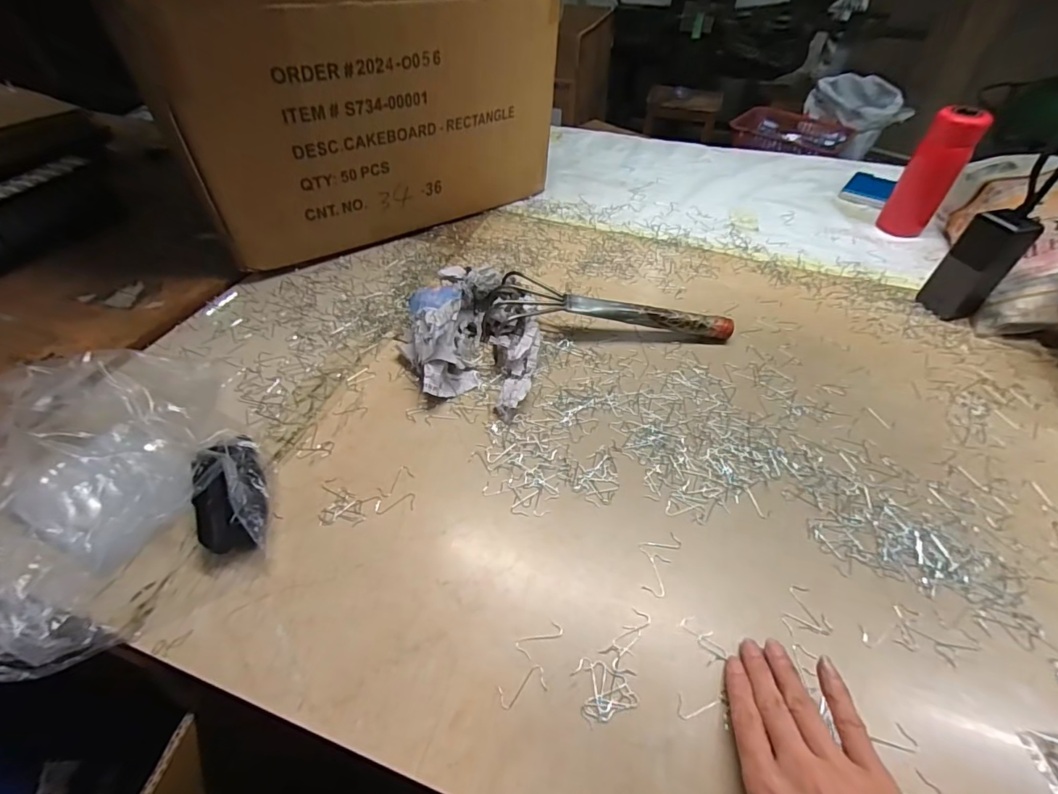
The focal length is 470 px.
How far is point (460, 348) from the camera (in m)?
0.537
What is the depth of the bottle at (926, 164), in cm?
76.0
